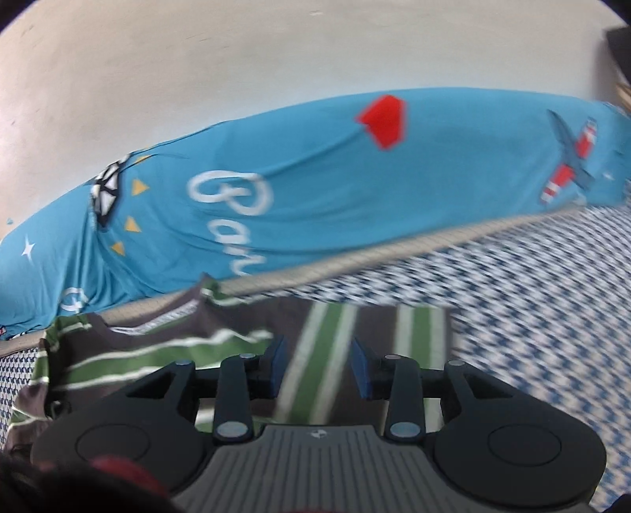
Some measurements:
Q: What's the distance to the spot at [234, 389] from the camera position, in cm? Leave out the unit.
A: 7.4
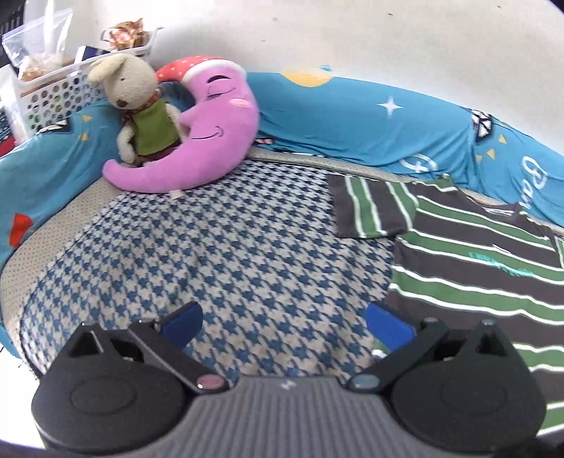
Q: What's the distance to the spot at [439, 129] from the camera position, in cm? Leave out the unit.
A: 41.9
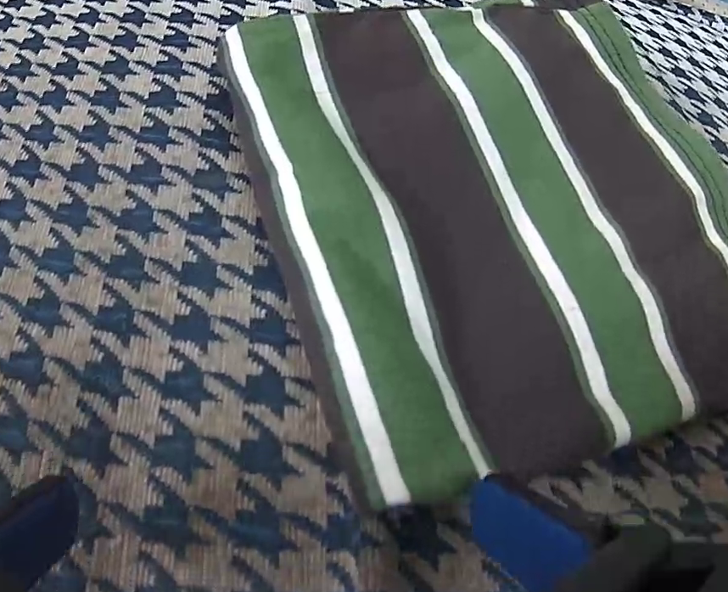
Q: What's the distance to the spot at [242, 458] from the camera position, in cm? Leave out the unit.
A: 16.2
